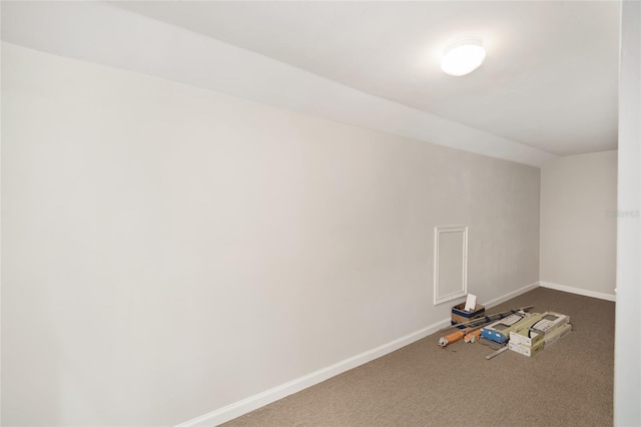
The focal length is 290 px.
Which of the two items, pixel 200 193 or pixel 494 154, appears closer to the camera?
pixel 200 193

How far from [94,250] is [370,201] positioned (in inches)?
78.5

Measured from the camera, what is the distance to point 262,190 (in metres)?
2.02

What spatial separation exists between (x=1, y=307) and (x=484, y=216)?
4.46 meters

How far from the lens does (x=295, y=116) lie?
2160 mm

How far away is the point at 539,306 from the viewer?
4047 millimetres

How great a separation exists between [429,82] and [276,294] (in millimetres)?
1905

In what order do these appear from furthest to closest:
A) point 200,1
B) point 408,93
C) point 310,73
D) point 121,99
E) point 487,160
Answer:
point 487,160 → point 408,93 → point 310,73 → point 121,99 → point 200,1

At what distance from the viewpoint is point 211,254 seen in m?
1.83

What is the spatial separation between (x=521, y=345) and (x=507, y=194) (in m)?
2.31

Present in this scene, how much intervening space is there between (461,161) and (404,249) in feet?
4.73

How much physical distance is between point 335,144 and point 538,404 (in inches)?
95.6

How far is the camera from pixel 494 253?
4.04 metres

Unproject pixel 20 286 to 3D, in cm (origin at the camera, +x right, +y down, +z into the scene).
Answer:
(-139, 34, 134)

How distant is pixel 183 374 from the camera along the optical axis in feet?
5.74

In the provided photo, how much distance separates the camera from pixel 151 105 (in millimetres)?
1632

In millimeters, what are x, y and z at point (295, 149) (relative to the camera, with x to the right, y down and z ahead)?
(-184, -477, 2162)

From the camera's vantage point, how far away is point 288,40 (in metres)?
1.60

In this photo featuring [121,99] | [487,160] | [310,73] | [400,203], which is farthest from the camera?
[487,160]

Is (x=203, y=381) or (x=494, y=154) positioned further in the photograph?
(x=494, y=154)

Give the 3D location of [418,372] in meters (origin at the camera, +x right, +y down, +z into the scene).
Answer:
(0.83, 1.35, 2.45)

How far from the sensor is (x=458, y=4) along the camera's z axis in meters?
1.30

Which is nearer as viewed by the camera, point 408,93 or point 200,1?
point 200,1
